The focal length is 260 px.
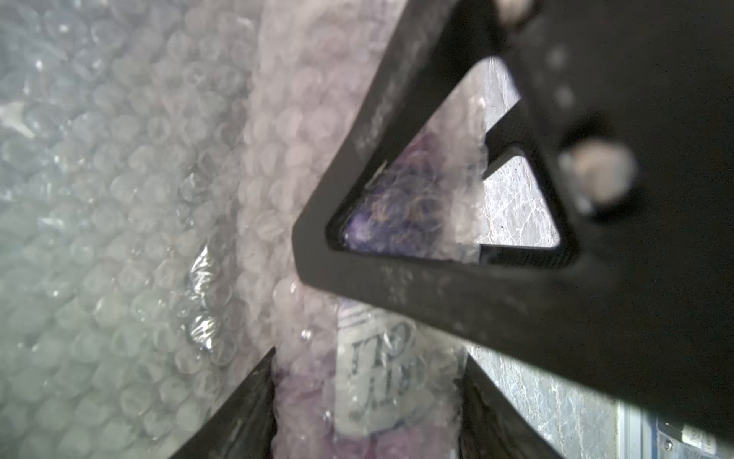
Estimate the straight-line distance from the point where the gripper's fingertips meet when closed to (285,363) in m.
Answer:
0.033

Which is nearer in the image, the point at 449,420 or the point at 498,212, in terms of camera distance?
the point at 449,420

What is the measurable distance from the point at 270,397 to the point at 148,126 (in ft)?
0.307

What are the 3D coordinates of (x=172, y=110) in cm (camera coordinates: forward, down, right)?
(9.2, -3.7, -6.9)

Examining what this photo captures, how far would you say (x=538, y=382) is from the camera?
7.18 inches

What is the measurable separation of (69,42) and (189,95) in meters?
0.034

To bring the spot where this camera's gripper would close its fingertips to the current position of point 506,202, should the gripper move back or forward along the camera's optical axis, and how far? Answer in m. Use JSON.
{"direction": "forward", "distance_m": 0.073}

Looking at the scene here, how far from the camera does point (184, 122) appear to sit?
9.4cm

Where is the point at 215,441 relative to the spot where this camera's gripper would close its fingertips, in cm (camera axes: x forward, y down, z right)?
(-4.0, -0.6, -3.2)

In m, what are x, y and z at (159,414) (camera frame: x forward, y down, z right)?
(0.092, 0.065, -0.074)

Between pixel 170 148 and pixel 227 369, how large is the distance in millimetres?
81

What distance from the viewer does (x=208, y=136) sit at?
3.82 inches

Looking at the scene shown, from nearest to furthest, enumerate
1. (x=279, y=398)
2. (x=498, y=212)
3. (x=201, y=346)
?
(x=279, y=398), (x=201, y=346), (x=498, y=212)

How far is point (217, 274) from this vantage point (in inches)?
3.89

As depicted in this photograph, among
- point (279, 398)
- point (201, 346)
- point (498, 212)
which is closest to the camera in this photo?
point (279, 398)

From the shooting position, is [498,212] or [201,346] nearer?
[201,346]

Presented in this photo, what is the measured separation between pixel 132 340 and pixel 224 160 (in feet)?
0.218

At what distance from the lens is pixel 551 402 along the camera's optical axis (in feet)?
0.622

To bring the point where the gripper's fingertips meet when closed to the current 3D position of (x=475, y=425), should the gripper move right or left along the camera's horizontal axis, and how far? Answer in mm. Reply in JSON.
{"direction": "right", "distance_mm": 29}

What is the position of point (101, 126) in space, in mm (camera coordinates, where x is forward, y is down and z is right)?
(85, -29, -87)

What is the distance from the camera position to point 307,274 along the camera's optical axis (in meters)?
0.073

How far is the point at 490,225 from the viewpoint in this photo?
16.2 cm

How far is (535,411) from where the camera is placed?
181mm

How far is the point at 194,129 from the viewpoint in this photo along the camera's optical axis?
3.75 inches

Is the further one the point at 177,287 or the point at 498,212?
the point at 498,212

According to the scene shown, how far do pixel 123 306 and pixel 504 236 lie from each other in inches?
7.51
